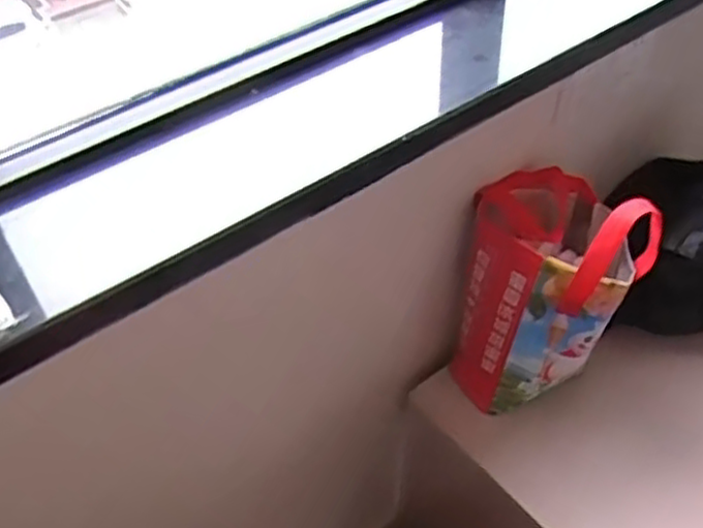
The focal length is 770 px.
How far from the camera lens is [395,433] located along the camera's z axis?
3.633ft

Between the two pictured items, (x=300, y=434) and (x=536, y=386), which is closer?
(x=536, y=386)

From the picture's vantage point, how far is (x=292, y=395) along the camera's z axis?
1.106 m

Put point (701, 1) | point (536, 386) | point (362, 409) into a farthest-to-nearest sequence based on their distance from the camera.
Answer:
point (362, 409), point (536, 386), point (701, 1)

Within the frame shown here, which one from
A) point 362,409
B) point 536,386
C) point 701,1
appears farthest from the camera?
point 362,409

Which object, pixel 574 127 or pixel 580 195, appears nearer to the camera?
pixel 580 195

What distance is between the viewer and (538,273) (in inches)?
31.10

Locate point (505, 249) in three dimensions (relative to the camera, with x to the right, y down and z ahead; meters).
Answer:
(0.163, -0.015, 0.812)

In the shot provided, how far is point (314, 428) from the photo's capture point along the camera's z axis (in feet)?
3.695

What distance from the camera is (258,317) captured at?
3.450 feet

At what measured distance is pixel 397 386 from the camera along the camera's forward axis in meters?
1.064

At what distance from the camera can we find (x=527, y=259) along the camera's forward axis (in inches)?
31.14

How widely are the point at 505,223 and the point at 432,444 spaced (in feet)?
1.141

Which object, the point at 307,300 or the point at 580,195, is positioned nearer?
the point at 580,195

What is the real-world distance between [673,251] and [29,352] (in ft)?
2.414

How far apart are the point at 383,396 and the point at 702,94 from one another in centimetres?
59.1

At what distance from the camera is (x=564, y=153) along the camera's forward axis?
1.069 m

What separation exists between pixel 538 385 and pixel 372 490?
1.198 ft

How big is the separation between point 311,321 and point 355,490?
11.68 inches

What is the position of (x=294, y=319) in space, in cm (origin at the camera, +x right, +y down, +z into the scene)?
(-7.6, 7.5, 103.8)

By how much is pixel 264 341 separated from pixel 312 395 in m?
0.110

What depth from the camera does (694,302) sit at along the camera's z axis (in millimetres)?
978

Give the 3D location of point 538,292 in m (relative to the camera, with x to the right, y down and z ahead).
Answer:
(0.197, 0.031, 0.805)
